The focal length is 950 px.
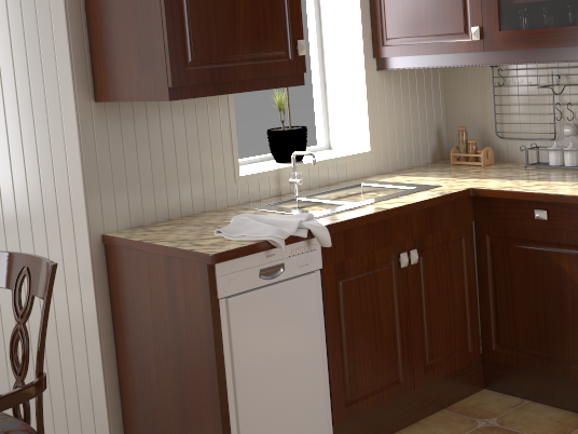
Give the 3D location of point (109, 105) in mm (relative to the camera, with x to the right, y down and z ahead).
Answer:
(-605, -377, 3211)

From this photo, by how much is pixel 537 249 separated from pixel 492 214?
224 millimetres

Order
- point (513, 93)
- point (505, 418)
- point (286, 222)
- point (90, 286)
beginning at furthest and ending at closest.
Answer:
1. point (513, 93)
2. point (505, 418)
3. point (90, 286)
4. point (286, 222)

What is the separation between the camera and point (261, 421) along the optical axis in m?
2.98

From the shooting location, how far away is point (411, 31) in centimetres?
384

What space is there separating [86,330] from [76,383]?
20cm

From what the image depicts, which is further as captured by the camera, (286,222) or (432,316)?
(432,316)

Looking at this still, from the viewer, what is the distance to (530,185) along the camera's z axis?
350 cm

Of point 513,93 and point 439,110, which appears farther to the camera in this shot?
point 439,110

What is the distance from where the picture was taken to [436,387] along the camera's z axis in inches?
141

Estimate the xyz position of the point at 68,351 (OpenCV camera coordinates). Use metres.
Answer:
(-0.75, 0.45, 3.31)

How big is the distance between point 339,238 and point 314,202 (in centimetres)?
41

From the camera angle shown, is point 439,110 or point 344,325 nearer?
point 344,325

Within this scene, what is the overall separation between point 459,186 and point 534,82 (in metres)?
0.70

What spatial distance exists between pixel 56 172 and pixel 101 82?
0.34m

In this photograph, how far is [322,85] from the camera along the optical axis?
4.18 m

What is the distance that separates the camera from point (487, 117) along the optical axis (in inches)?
165

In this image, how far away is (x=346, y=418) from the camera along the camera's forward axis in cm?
325

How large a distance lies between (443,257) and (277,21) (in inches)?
42.9

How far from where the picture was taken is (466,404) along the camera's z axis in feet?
11.9

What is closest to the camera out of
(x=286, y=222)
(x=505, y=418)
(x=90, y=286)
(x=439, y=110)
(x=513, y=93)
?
(x=286, y=222)

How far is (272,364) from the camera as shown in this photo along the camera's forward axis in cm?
299

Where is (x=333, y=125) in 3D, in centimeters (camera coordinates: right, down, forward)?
(20, -40, 419)
